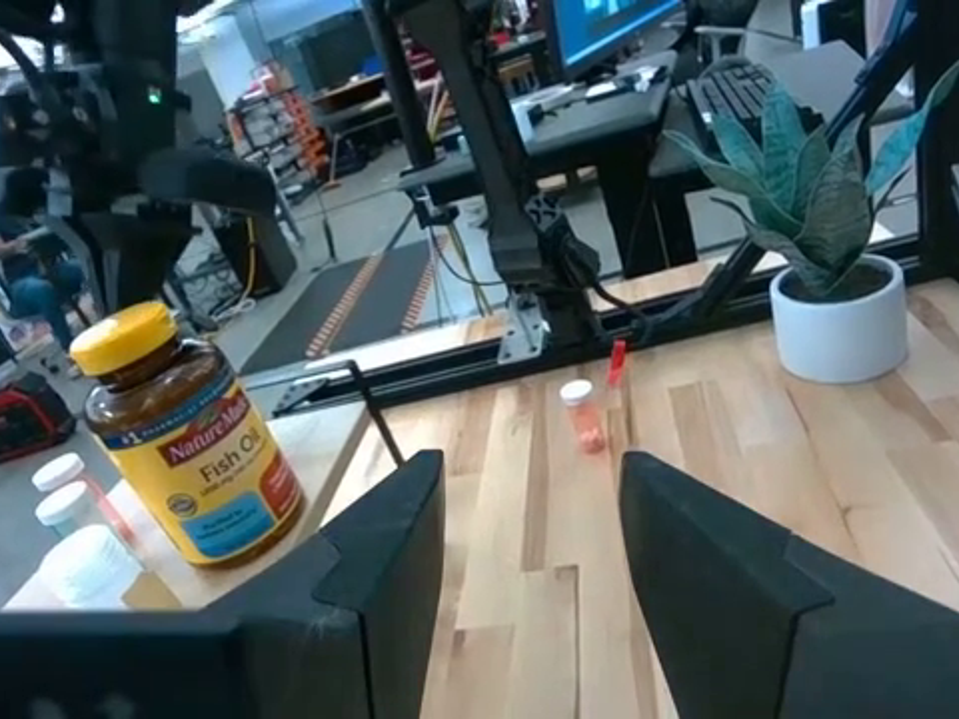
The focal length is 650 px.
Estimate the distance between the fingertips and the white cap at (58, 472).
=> 0.368 metres.
